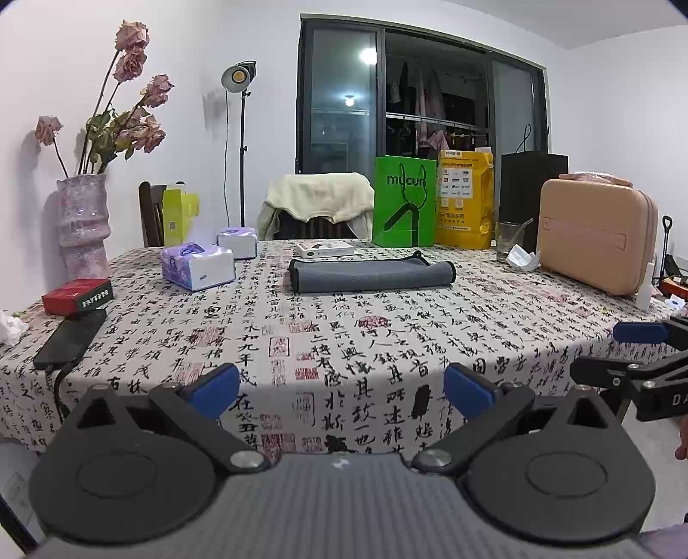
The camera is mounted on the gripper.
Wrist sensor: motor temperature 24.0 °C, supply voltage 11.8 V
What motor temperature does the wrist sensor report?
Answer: 24.0 °C
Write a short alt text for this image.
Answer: A robot gripper faces a cloth-covered table holding flowers, bags and assorted household items in a white room.
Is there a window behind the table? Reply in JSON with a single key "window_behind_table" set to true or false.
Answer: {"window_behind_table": true}
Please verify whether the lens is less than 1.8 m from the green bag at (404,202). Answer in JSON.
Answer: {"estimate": true}
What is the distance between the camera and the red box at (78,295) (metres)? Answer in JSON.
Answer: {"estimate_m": 0.378}
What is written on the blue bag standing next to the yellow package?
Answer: The bag is green, and it says "mucun".
